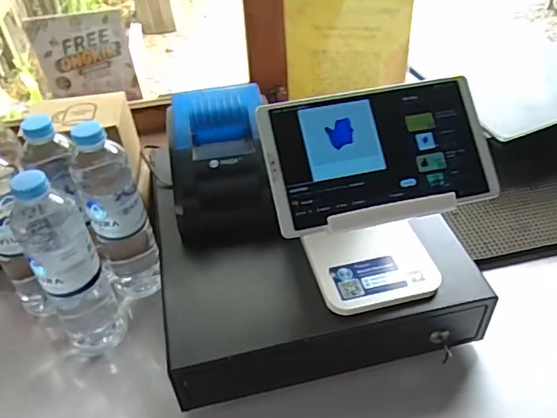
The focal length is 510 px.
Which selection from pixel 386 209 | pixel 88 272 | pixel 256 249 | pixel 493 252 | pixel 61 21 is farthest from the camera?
pixel 61 21

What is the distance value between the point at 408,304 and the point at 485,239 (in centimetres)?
25.9

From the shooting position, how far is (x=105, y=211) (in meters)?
0.557

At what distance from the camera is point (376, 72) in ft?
2.031

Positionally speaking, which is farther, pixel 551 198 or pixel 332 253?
pixel 551 198

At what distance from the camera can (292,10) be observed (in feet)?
1.924

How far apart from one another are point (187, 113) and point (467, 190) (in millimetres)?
323

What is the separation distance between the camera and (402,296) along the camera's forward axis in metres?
0.504

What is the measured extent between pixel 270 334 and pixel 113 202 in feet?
0.724

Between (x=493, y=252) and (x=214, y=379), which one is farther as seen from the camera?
(x=493, y=252)

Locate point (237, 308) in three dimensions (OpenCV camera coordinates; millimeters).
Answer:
(-42, 103, 524)

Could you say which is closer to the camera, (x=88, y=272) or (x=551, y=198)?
(x=88, y=272)

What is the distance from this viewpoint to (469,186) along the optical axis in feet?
1.542

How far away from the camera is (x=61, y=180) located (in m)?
0.573

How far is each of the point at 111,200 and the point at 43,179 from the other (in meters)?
0.092

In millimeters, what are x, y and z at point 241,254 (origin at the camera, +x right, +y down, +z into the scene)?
(-42, 52, 578)

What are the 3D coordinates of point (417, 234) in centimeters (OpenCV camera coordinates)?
(15.2, 2.8, 55.5)

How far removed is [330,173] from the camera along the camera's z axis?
18.05 inches

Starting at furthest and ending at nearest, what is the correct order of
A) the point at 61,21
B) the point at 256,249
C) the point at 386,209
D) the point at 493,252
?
the point at 61,21
the point at 493,252
the point at 256,249
the point at 386,209

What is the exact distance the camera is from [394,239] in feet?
1.814

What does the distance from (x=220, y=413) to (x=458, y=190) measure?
0.329m

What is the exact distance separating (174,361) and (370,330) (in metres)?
0.193

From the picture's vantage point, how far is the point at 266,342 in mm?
488
